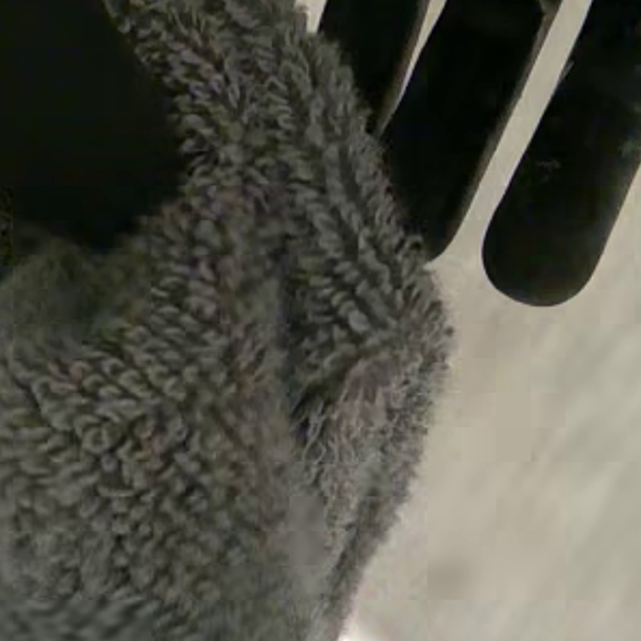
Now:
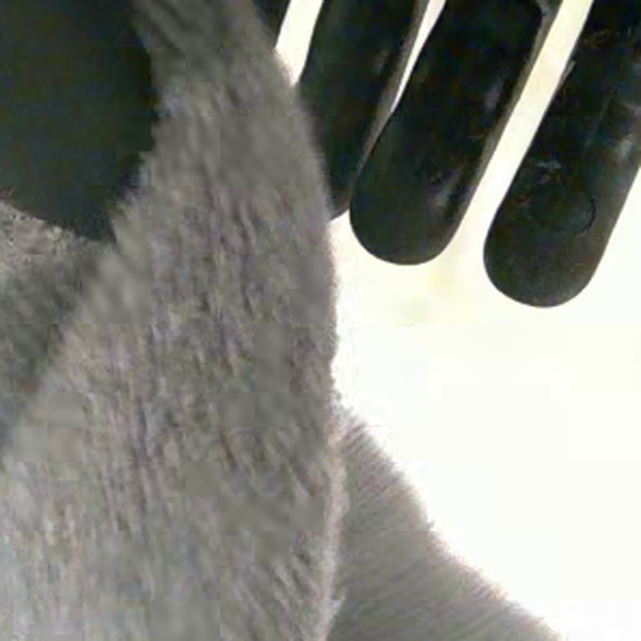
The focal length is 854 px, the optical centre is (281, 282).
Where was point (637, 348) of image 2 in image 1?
[420, 581]
